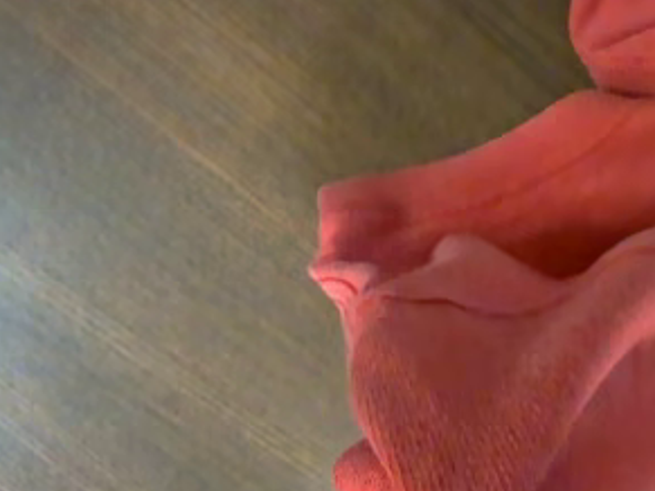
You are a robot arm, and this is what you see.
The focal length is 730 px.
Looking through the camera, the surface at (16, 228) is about 30 cm away.
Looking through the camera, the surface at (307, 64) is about 29 cm away.
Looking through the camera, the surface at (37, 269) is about 30 cm away.
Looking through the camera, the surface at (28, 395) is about 30 cm away.
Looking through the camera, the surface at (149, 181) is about 30 cm away.
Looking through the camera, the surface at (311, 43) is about 29 cm away.
